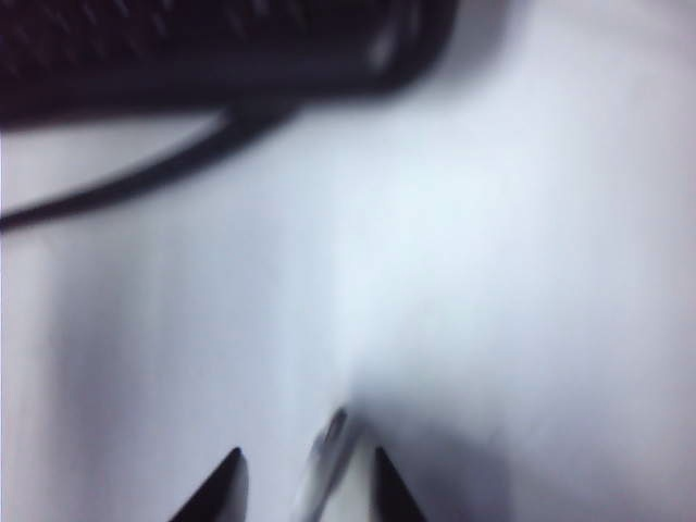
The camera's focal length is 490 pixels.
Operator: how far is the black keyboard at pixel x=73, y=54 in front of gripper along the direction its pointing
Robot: Approximately 107 mm.
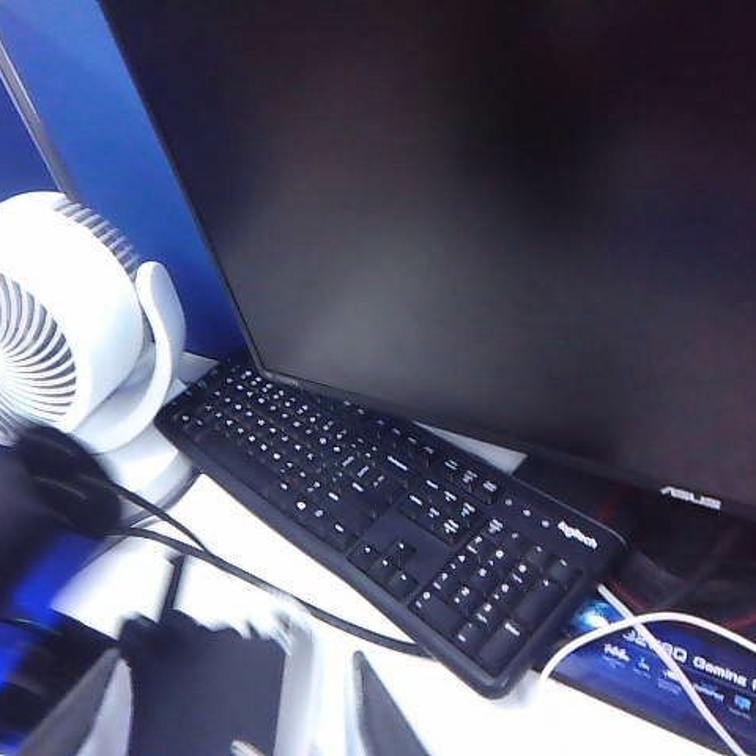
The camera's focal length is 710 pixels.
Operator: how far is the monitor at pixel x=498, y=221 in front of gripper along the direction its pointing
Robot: Approximately 259 mm.
